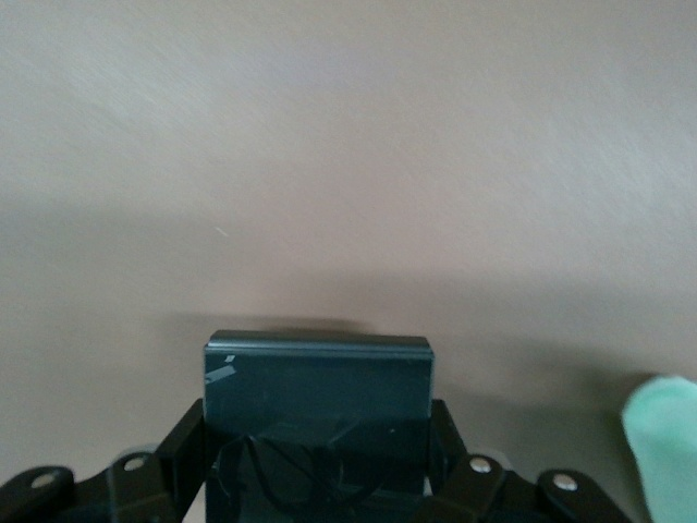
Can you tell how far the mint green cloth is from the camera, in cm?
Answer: 16.4
